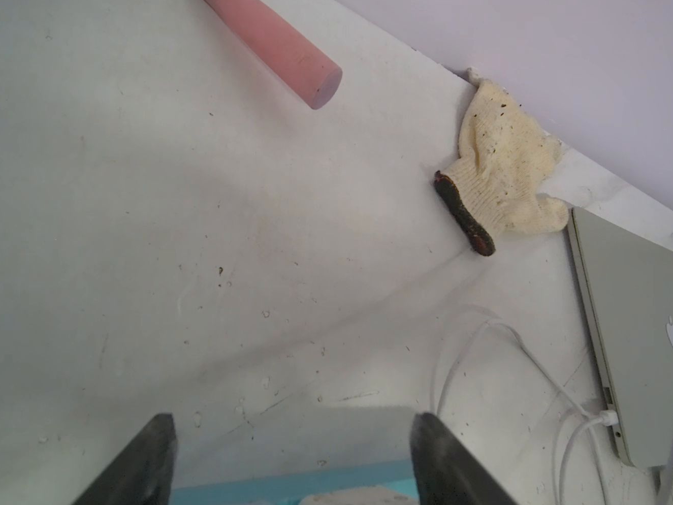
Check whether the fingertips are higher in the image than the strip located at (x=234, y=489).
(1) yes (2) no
(1) yes
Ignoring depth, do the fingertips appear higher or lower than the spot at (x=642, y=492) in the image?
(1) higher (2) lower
(1) higher
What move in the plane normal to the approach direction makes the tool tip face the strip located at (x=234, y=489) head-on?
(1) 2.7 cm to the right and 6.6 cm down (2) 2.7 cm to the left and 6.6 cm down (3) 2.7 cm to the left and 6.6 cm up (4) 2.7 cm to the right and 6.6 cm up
(2) 2.7 cm to the left and 6.6 cm down
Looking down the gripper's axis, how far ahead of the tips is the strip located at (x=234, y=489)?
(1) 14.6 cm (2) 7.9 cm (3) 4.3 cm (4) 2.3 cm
(4) 2.3 cm
